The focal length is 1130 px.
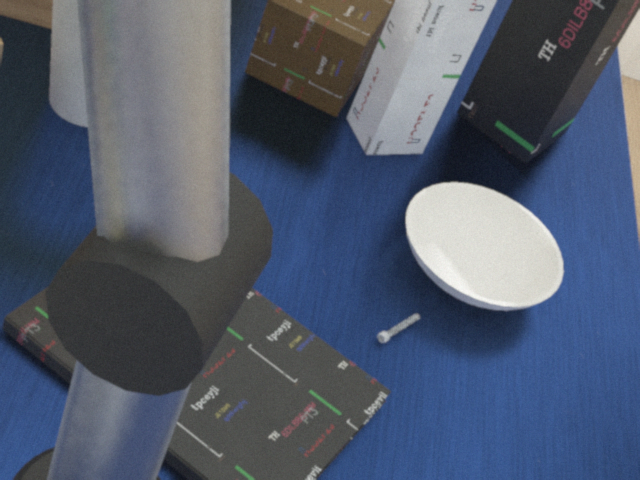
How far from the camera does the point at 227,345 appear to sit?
1.990 ft

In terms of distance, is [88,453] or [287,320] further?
[287,320]

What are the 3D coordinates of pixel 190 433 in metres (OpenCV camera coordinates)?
(-0.064, 0.096, 0.560)

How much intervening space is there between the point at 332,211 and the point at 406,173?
0.08 metres

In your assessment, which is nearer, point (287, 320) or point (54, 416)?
point (54, 416)

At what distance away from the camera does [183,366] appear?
1.189ft

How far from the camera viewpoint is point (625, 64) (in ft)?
8.50

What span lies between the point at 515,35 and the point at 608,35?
63 millimetres

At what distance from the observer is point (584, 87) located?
815 mm

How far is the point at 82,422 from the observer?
0.42 meters

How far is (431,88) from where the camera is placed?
747 mm

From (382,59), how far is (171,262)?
42.6cm

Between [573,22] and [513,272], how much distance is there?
0.570 ft

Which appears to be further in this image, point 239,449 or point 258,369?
point 258,369

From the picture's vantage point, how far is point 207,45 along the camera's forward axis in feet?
1.03

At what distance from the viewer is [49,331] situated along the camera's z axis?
22.73 inches

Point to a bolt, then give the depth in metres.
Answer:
(397, 328), 0.662 metres

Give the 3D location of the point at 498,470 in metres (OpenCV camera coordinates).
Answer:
(0.097, 0.126, 0.616)
